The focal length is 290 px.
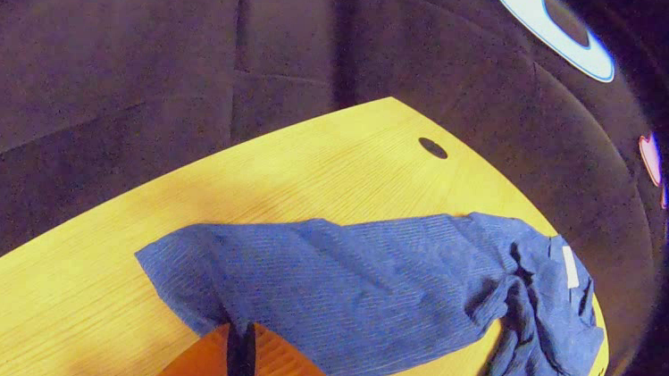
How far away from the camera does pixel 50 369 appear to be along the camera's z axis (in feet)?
0.220

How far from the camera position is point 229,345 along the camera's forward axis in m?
0.095

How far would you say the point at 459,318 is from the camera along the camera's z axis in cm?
18.5

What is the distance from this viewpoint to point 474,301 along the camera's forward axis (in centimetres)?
21.5

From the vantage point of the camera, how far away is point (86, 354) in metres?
0.088

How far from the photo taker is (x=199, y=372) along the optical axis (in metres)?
0.070

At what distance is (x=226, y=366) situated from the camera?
7.8 cm

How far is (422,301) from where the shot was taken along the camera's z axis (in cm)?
19.3

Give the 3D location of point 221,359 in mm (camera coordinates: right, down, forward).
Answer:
(-38, 73, 83)

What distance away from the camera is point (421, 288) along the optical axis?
202 mm
